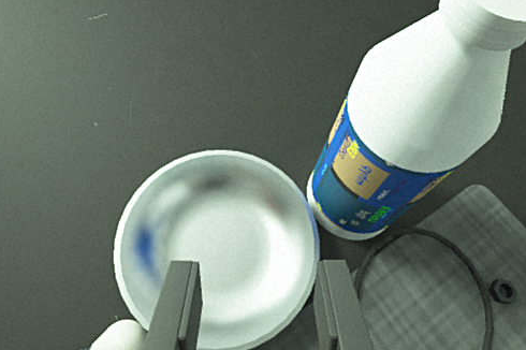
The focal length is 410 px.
[request] Identify whether the bottle is left or right of the gripper in the image.
[reply] Right
[request] Identify whether the bowl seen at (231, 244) is left or right of the gripper in the image.
[reply] Left
[request] Identify whether point (309, 280) is left or right of the gripper in the image.
[reply] Right
[request] Identify whether the nut is left or right of the gripper in the image.
[reply] Right
[request] Identify whether point (26, 203) is left or right of the gripper in the image.
[reply] Left
[request] Question for the scene: gripper goes 9 cm ahead in its facing direction — is point (26, 203) still beyond it? Reply YES or NO.
[reply] YES
